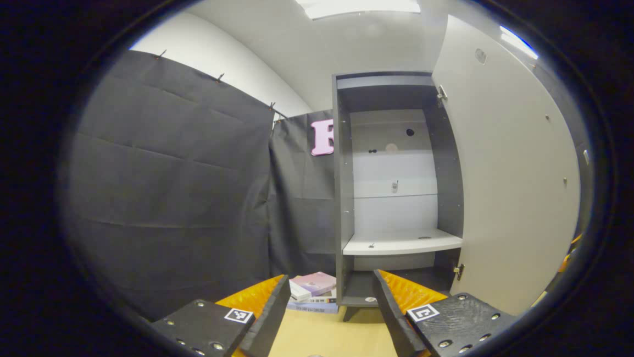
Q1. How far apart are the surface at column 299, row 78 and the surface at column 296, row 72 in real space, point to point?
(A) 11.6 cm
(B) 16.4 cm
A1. B

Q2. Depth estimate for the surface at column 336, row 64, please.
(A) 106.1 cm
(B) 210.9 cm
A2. B

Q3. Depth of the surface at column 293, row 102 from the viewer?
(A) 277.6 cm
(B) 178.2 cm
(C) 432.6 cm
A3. A

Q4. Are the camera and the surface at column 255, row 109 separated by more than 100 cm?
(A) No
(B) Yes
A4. B

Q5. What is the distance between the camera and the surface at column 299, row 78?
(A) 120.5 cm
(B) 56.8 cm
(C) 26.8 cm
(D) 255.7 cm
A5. D

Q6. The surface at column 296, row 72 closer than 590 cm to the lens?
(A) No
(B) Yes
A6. B

